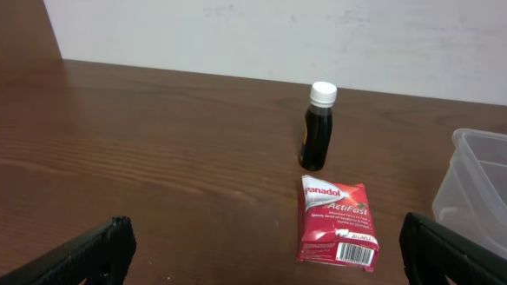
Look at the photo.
Input: how far ahead of the gripper tips is the white cap along its axis
In cm, please. Leave out the unit.
Output: 23.6
Input: With depth held fixed, what translation aligns the gripper with the packet? In cm, please.
Output: 7.0 to the right; 12.8 down
Input: fingertips to the bottle under 10 centimetres? (yes/no)
Output: no
Input: Does the end effector need a leftward or rightward shift to align with the white cap?
Output: right
